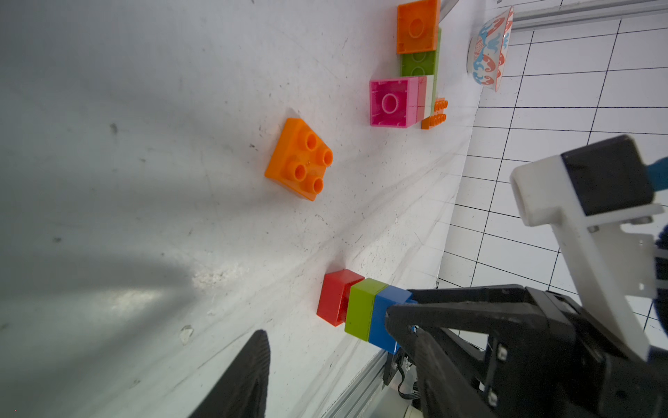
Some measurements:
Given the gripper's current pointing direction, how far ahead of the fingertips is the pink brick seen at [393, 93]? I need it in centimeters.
Around 13.0 cm forward.
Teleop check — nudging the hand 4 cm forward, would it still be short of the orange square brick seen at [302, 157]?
yep
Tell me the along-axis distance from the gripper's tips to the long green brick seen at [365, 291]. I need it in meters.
That'd be 0.066 m.
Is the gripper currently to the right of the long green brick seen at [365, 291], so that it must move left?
nope
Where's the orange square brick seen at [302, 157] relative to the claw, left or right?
Confirmed: left.
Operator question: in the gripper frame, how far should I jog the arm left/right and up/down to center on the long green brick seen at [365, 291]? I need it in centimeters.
The gripper should go 1.5 cm right and 3.9 cm down.
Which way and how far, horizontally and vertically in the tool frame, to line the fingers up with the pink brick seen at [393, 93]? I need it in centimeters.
To center the pink brick seen at [393, 93] on the tool axis, the gripper moves 3.5 cm right and 8.2 cm up.
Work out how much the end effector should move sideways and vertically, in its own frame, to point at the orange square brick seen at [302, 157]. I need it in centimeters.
Shift 2.2 cm left and 5.6 cm up.
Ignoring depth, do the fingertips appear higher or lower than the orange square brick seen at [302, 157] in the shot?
The fingertips are lower in the shot.
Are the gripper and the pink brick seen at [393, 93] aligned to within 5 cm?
nope
